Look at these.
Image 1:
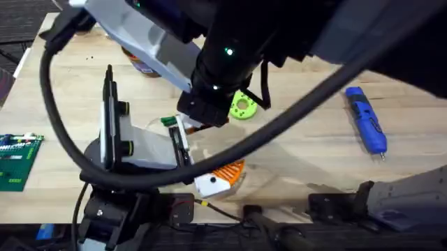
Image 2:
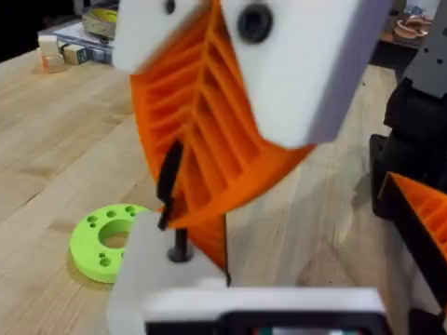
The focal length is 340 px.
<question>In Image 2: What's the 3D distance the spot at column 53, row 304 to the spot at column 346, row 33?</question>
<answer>30.6cm</answer>
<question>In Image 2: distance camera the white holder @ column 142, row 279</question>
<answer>11.3cm</answer>
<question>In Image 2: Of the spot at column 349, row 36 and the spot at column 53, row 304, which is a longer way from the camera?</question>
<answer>The spot at column 53, row 304</answer>
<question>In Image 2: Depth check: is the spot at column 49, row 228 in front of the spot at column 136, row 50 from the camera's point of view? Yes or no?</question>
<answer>No</answer>
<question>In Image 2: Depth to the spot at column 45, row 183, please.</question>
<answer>40.3cm</answer>
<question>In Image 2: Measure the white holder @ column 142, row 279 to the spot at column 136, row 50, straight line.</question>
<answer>8.0cm</answer>
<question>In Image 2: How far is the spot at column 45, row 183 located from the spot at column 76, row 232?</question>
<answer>11.1cm</answer>
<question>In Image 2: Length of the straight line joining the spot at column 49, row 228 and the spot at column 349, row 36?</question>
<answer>35.2cm</answer>
